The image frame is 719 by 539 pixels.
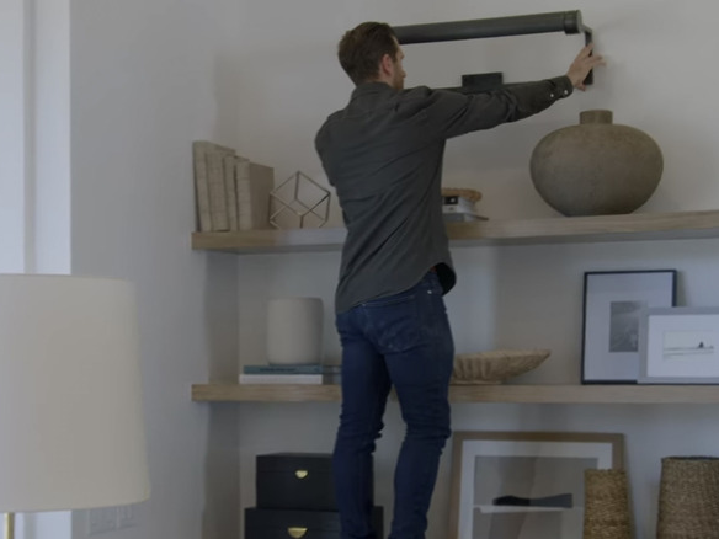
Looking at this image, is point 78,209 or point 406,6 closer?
point 78,209

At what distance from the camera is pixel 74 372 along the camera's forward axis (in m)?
1.99

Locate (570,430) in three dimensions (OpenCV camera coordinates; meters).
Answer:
(0.66, 0.50, 4.14)

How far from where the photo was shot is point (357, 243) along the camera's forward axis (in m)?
3.64

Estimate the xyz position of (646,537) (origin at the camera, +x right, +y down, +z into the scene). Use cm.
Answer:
(87, 81, 402)

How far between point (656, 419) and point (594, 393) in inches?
15.0

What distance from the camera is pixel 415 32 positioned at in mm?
4143

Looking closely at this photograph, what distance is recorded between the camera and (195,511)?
4.18 metres

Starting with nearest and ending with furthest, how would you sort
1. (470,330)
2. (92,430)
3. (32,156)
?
(92,430)
(32,156)
(470,330)

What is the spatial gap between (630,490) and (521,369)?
540 millimetres

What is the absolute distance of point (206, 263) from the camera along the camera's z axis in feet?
14.2

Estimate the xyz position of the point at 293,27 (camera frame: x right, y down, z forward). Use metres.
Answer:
(-0.23, -0.83, 4.55)

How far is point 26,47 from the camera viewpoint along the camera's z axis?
356 centimetres

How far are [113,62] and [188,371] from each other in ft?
3.32

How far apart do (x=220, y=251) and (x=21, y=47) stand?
1.14 meters

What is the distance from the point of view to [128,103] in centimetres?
387

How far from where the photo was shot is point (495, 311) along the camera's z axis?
4235 millimetres

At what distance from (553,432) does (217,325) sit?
1158 mm

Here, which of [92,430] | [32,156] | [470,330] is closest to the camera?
[92,430]

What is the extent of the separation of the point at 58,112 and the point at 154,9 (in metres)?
0.64

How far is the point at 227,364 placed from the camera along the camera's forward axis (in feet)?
14.7

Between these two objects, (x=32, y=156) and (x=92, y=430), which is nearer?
(x=92, y=430)

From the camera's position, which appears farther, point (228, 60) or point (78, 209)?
point (228, 60)
